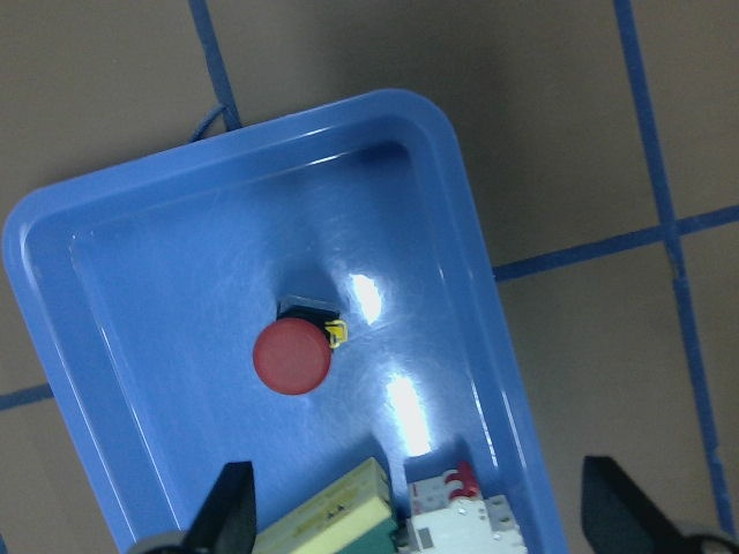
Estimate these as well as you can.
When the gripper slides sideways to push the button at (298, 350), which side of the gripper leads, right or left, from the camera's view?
left
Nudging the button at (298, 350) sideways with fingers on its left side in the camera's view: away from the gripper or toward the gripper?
toward the gripper
